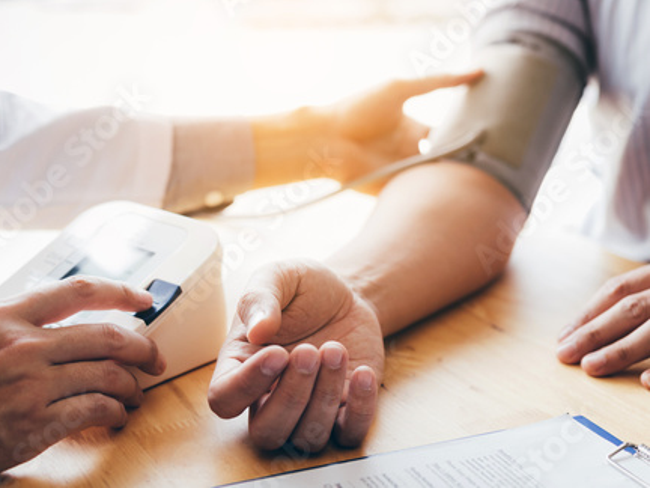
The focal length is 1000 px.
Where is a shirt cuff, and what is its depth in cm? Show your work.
Pixel: (209, 163)
Opposite edges: (175, 211), (241, 119)
Apparent size = sqrt((241 - 175)^2 + (211 - 119)^2) = 113 px
True size ≈ 8.8 cm
Distance from the camera = focal length * true size / apparent size = 1000 * 8.8 / 113 = 77.9 cm
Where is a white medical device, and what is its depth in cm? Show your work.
Pixel: (149, 268)
Opposite edges: (56, 238), (224, 320)
Apparent size = sqrt((224 - 56)^2 + (320 - 238)^2) = 187 px
True size ≈ 11.3 cm
Distance from the camera = focal length * true size / apparent size = 1000 * 11.3 / 187 = 60.4 cm
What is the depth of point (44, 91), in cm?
88.0
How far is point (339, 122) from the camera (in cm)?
81.8
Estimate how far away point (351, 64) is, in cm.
104.5
